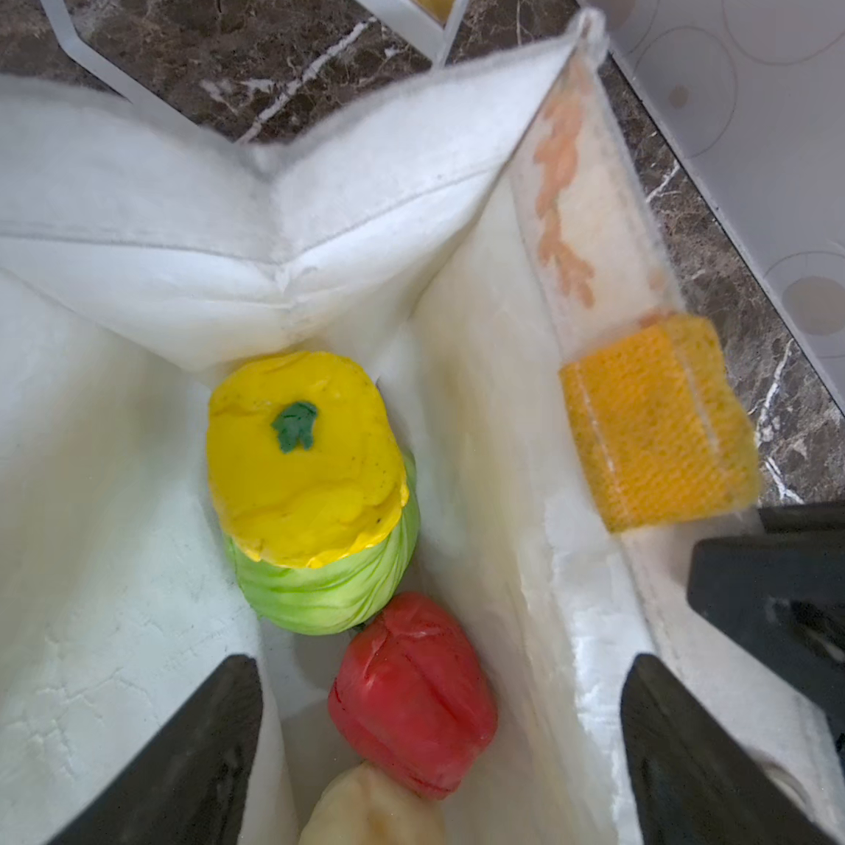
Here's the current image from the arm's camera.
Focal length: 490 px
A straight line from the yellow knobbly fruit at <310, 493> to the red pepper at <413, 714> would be 4.9 in long.
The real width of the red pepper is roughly 2.8 in.
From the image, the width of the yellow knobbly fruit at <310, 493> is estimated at 2.1 in.
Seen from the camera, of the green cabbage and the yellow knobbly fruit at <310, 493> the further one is the green cabbage.
